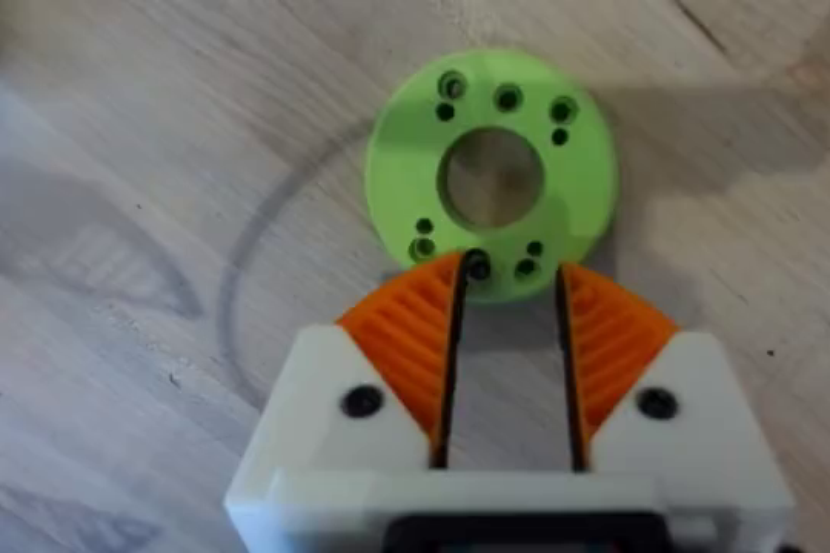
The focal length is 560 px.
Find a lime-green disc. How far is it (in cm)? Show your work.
Location: (481, 89)
Edges: (380, 118), (605, 228)
Apparent size = √((605 − 380)² + (228 − 118)²) = 250 px
True size ≈ 8.9 cm
Depth = focal length × true size ÷ apparent size = 560 × 8.9 ÷ 250 = 19.9 cm
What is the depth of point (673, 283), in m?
0.23
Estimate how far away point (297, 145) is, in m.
0.22
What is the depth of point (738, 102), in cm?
21.7
